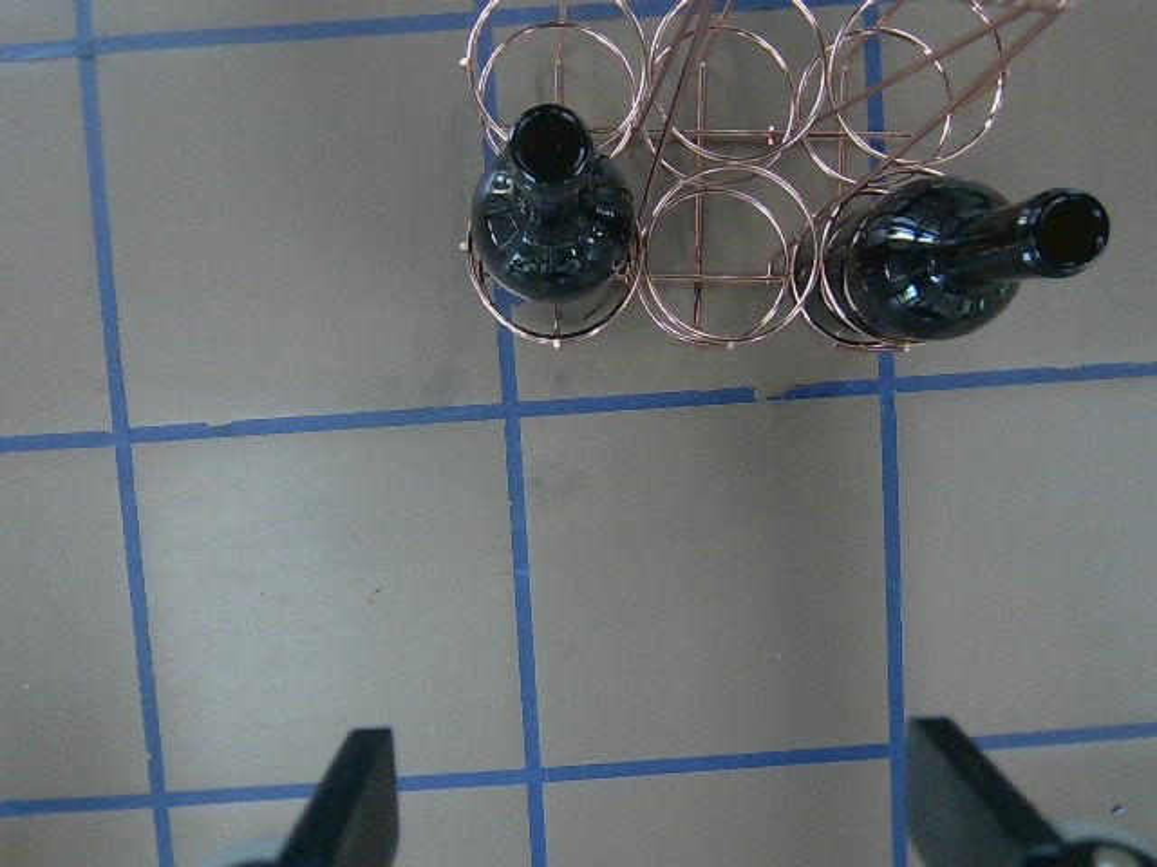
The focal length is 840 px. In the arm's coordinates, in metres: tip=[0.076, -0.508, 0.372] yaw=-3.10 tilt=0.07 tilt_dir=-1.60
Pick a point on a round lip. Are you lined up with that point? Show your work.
Round lip: pixel (539, 116)
Going straight down, the gripper lands at: (601, 512)
Gap right in the picture: about -0.023 m
Gap up in the picture: about 0.158 m
Picture right, in the arm's axes = (cos(yaw), sin(yaw)) = (cos(-3.10), sin(-3.10)) = (-0.999, -0.042)
Picture up, in the arm's axes = (-sin(yaw), cos(yaw)) = (0.042, -0.999)
Move = gap right * picture right + gap up * picture up = -0.023 * (-0.999, -0.042) + 0.158 * (0.042, -0.999) = (0.030, -0.157) m
New position = tip + move = (0.076, -0.508) + (0.030, -0.157) = (0.106, -0.665) m
Distance to move = sqrt(0.030^2 + (-0.157)^2) = 0.160 m
Lined up (within 0.02 m)? 0.160 >= 0.02, so no
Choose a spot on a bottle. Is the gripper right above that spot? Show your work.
Bottle: pixel (552, 215)
Going straight down, the gripper lands at: (601, 512)
Gap right in the picture: about -0.021 m
Gap up in the picture: about 0.137 m
Picture right, in the arm's axes = (cos(yaw), sin(yaw)) = (cos(-3.10), sin(-3.10)) = (-0.999, -0.042)
Picture up, in the arm's axes = (-sin(yaw), cos(yaw)) = (0.042, -0.999)
Move = gap right * picture right + gap up * picture up = -0.021 * (-0.999, -0.042) + 0.137 * (0.042, -0.999) = (0.027, -0.136) m
New position = tip + move = (0.076, -0.508) + (0.027, -0.136) = (0.103, -0.644) m
Distance to move = sqrt(0.027^2 + (-0.136)^2) = 0.139 m
Lined up (within 0.02 m)? 0.139 >= 0.02, so no
